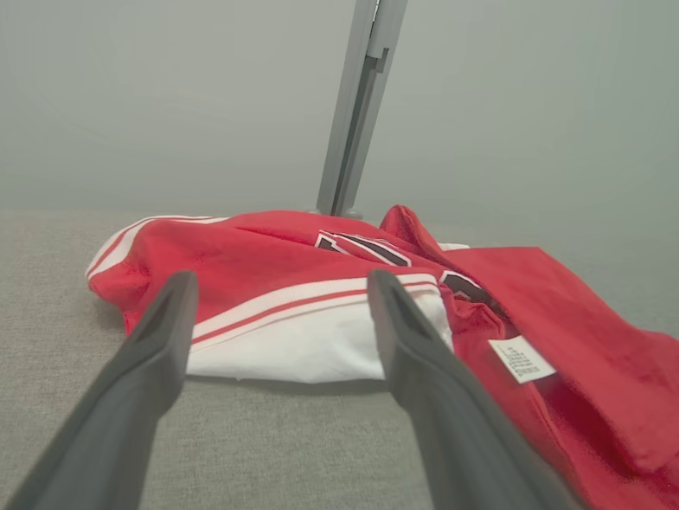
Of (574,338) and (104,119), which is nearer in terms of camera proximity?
(574,338)

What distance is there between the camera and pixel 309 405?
0.21 m

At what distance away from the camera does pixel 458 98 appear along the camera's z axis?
690mm

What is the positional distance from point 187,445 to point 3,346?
11.3cm

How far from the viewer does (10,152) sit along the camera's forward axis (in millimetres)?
537

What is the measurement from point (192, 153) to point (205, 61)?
0.14 m

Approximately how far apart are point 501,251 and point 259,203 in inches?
17.79

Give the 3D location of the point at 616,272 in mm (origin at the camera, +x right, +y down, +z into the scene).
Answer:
(263, 16, 439)

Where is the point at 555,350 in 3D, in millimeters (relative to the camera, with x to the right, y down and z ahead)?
(113, 50, 243)

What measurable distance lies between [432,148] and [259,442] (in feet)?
2.06

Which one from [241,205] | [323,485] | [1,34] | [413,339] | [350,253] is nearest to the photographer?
[413,339]

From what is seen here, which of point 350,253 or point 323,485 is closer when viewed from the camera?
point 323,485

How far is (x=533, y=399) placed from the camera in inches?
8.53

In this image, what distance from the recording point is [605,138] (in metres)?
0.80

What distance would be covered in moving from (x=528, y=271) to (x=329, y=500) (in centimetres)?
18.8

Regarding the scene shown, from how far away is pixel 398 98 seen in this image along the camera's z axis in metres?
0.67

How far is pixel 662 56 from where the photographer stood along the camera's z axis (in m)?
0.73

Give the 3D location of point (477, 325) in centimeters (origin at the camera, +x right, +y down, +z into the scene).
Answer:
(7.7, 3.9, 25.6)

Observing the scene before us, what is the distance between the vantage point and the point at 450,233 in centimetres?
45.0

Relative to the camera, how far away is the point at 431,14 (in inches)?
23.93

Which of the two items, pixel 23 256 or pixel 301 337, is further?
pixel 23 256

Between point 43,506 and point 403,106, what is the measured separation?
0.69 metres

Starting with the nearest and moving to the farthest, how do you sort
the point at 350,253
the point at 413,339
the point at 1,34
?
1. the point at 413,339
2. the point at 350,253
3. the point at 1,34
